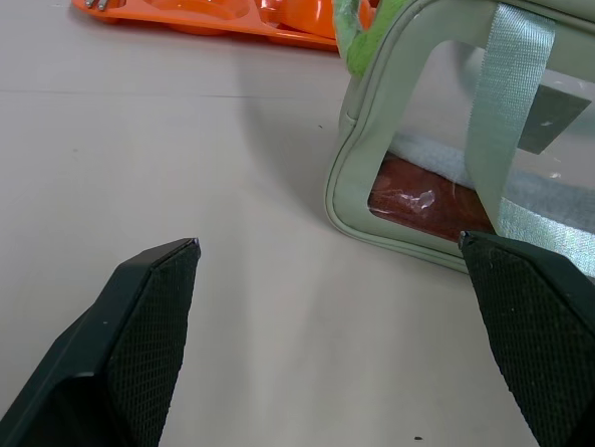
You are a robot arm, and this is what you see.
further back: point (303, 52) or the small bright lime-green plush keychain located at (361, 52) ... point (303, 52)
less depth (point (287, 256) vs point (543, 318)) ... point (543, 318)
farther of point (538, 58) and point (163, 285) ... point (538, 58)
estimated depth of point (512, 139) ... 6.9 inches
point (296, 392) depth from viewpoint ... 6.5 inches
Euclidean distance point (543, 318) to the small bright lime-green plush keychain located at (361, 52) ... 6.3 inches
